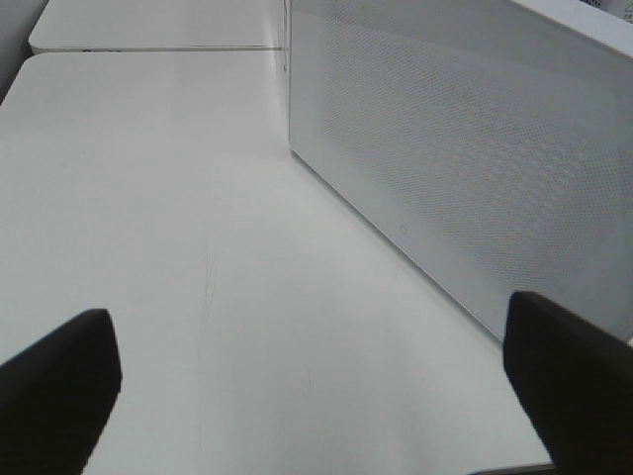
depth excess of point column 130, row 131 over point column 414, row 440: 223 mm.
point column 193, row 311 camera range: 411 mm.
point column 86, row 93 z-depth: 614 mm.
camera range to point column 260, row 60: 680 mm.
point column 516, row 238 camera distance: 337 mm.
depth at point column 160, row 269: 438 mm.
